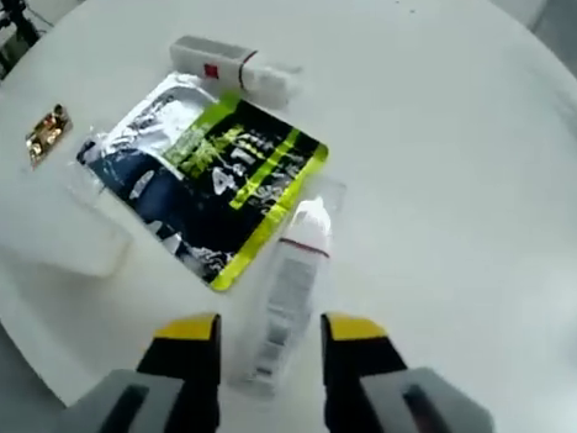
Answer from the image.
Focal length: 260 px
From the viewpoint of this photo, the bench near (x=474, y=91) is 21.4 cm away.
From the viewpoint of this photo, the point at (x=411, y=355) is 13.5 cm away.
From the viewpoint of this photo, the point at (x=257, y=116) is 17.5 cm away.
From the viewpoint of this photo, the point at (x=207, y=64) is 17.6 cm away.
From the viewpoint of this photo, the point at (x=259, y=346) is 11.0 cm away.
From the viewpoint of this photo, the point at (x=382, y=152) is 17.8 cm away.
